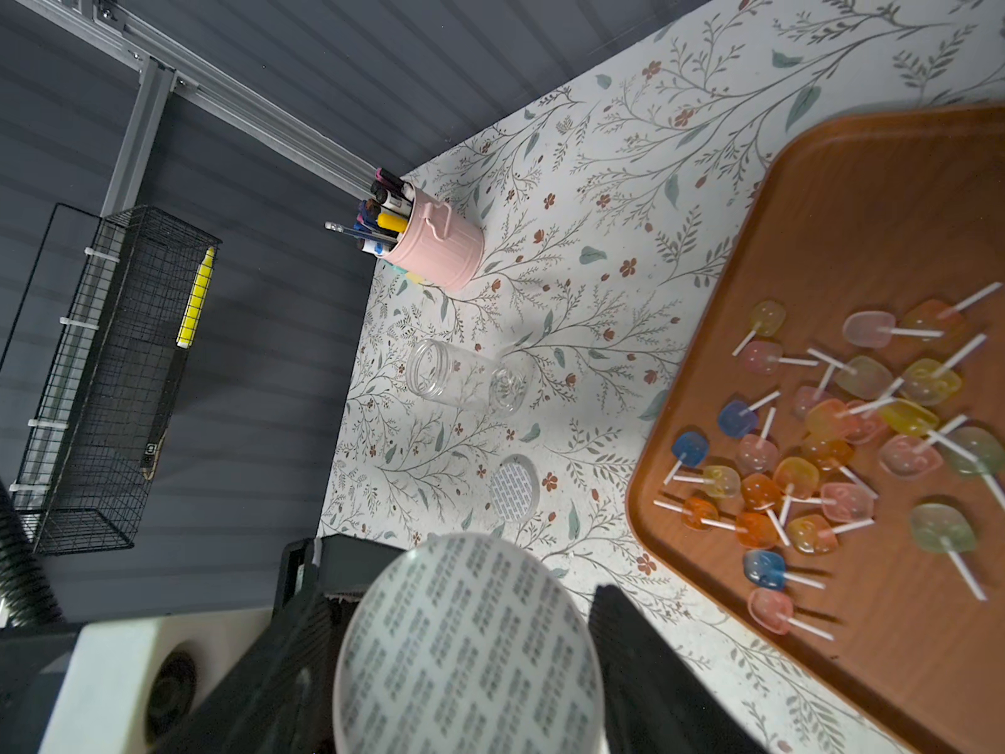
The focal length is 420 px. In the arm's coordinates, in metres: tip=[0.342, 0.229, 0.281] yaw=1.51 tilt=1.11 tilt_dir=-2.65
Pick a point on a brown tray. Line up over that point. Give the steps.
Brown tray: at (907, 208)
Going straight down, the gripper lands at: (466, 611)
Error right in the image ≈ 0.115 m
Error up in the image ≈ 0.195 m
Image right, in the arm's axes = (cos(yaw), sin(yaw)) = (cos(1.51), sin(1.51)) = (0.061, 0.998)
Image up, in the arm's axes = (-sin(yaw), cos(yaw)) = (-0.998, 0.061)
Move = error right × image right + error up × image up = 0.115 × (0.061, 0.998) + 0.195 × (-0.998, 0.061) = (-0.188, 0.127) m
Target = tip + move = (0.342, 0.229) + (-0.188, 0.127) = (0.154, 0.356) m
Distance to move = √((-0.188)² + 0.127²) = 0.227 m
Lined up to begin with (within 0.02 m)? 0.227 ≥ 0.02, so no
